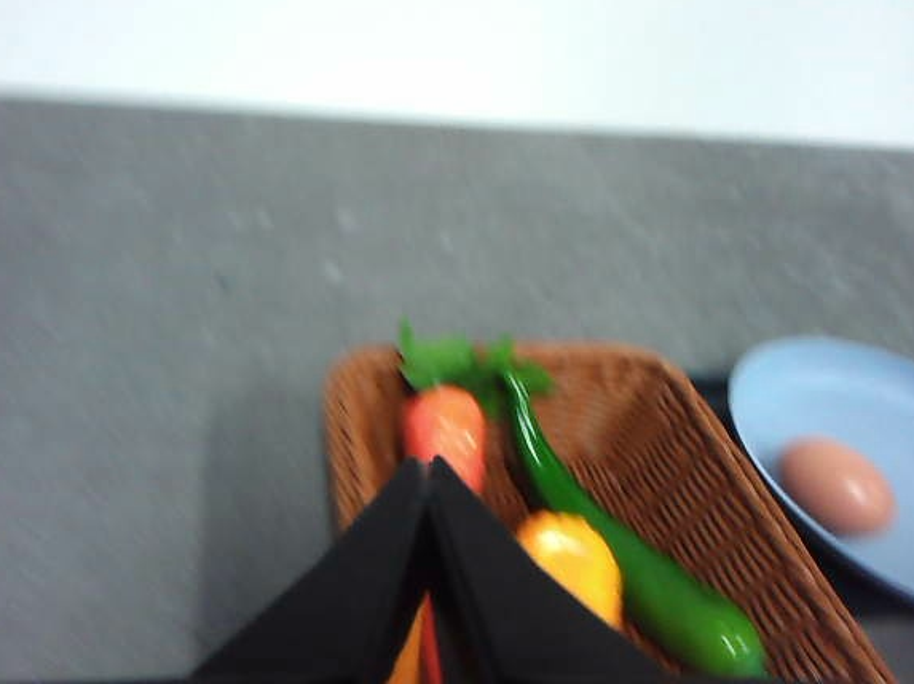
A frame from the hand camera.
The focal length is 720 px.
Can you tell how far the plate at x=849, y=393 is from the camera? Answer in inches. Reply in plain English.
The plate at x=849, y=393 lies at roughly 19.9 in from the camera.
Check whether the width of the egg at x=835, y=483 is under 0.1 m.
Yes.
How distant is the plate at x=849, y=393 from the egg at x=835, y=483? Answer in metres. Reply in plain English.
Between the egg at x=835, y=483 and the plate at x=849, y=393, the distance is 0.133 m.
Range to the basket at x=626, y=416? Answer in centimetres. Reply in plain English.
The distance between the lens and the basket at x=626, y=416 is 41.1 cm.
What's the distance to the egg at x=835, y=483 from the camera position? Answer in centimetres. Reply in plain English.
The depth of the egg at x=835, y=483 is 39.7 cm.
